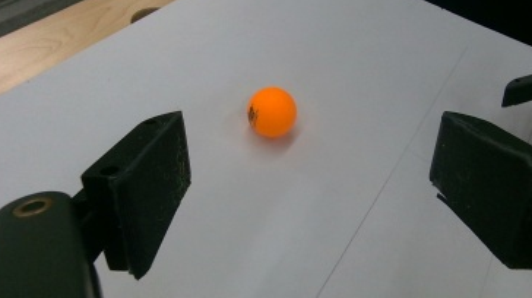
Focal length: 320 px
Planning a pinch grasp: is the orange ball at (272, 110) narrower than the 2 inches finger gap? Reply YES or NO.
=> YES
